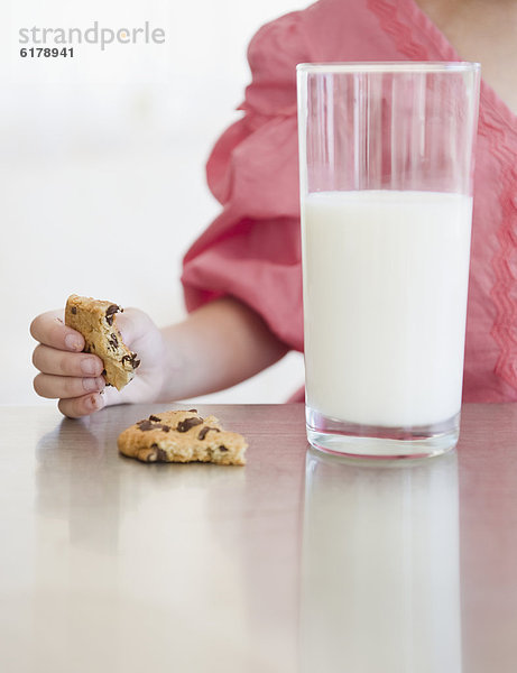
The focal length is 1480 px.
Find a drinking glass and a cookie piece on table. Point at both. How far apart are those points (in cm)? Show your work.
Drinking glass: at (385, 250), depth ≈ 53.1 cm
Cookie piece on table: at (182, 440), depth ≈ 56.4 cm
Offset in the image plane ≈ 10.2 cm
Depth offset = 56.4 − 53.1 = 3.3 cm
Straight-line distance = √(offset in the image plane² + depth offset²) = √(10.2² + 3.3²) = 10.7 cm
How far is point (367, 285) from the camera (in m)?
0.535
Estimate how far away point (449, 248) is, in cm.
53.9
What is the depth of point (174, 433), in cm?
57.2
